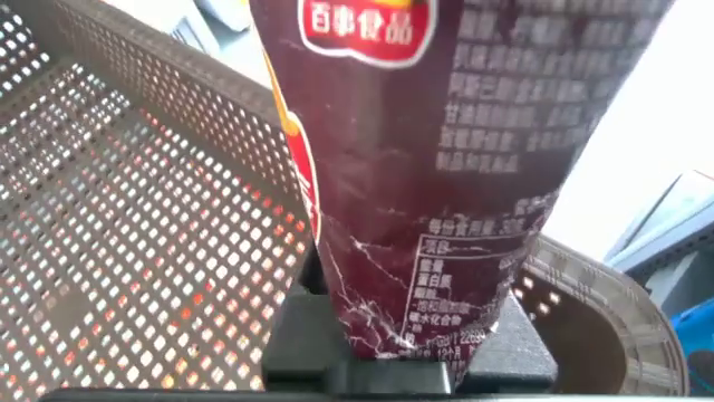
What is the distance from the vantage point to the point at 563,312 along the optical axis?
5.55 inches

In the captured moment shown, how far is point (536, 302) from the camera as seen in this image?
146 mm

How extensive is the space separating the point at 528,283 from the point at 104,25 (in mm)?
313

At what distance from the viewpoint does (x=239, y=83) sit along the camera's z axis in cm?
21.5

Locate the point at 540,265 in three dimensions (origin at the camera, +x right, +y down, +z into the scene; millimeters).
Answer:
(71, 22, 141)

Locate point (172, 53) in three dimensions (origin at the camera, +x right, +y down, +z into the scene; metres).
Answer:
(-0.118, -0.099, 0.235)

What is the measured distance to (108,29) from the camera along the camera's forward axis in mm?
258

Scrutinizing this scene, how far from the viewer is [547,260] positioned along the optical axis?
14.1 centimetres

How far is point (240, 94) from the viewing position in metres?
0.21

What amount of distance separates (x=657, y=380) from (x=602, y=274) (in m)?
0.04

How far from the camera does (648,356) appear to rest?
121 mm

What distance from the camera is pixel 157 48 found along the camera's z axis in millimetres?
239

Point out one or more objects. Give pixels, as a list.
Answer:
- dark red chips can (434, 168)

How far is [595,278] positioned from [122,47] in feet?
1.05

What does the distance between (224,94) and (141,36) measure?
3.66 inches
